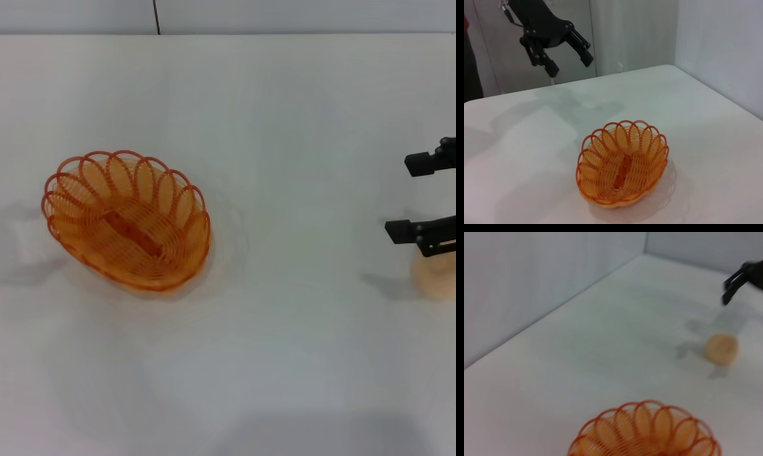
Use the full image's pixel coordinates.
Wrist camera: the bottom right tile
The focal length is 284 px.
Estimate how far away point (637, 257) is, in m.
0.97
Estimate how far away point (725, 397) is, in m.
0.48
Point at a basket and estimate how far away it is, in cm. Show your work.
Pixel: (646, 433)
Edges: (582, 428), (709, 428)
Size in the image = 709 - 582 = 127 px
Actual size ≈ 18.9 cm
Distance = focal length × actual size / size in the image = 284 × 18.9 / 127 = 42.3 cm
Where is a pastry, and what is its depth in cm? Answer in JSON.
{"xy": [721, 349], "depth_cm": 53.6}
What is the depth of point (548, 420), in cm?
41.3
